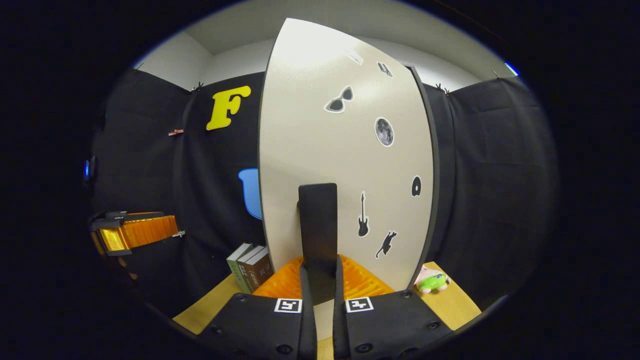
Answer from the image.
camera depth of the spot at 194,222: 0.761 metres
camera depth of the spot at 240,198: 0.754 metres
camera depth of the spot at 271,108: 0.134 metres
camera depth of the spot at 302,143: 0.152 metres
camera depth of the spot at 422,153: 0.267 metres
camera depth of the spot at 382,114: 0.203 metres
